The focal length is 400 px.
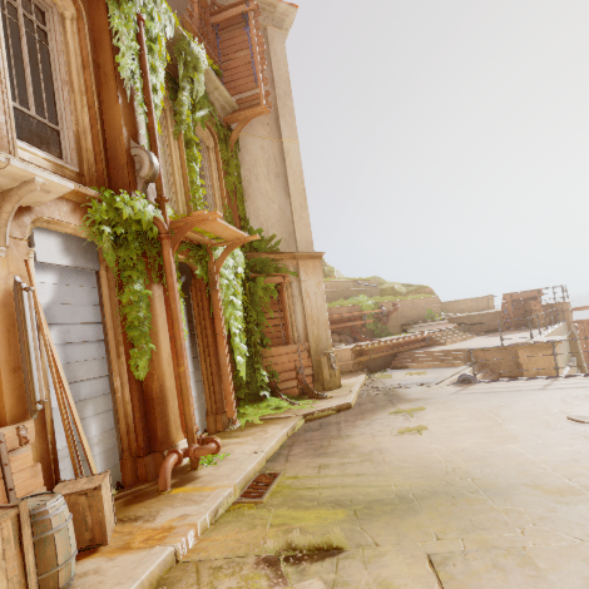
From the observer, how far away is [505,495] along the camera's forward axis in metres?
4.56

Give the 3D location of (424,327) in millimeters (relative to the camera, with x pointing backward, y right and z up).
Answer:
(-22557, 7265, -1934)

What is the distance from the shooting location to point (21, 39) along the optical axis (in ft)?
20.0

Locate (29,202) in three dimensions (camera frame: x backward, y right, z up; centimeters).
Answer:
(-489, -321, 110)

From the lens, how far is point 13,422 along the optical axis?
4288mm

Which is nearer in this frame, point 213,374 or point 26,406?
point 26,406

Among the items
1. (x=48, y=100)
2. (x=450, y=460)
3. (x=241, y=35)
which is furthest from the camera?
(x=241, y=35)

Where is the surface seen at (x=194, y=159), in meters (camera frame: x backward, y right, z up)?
(-9.94, -2.42, 3.23)

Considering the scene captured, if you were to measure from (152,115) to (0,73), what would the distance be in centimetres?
256

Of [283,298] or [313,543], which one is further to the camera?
[283,298]

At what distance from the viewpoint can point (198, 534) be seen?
14.5 ft

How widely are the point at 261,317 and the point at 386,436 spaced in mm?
5679

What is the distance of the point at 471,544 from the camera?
367 centimetres

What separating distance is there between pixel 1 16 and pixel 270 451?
7793mm

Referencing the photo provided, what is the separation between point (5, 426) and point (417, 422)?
23.1 feet

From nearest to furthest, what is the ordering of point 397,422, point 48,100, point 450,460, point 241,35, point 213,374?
point 450,460
point 48,100
point 397,422
point 213,374
point 241,35

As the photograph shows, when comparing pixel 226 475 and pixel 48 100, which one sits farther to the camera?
pixel 48 100

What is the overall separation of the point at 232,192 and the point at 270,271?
257cm

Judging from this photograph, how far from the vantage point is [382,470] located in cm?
581

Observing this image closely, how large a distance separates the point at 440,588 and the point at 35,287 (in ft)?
18.0

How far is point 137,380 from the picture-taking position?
254 inches

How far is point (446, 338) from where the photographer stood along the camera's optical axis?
20.0 metres

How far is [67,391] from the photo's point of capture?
16.2ft
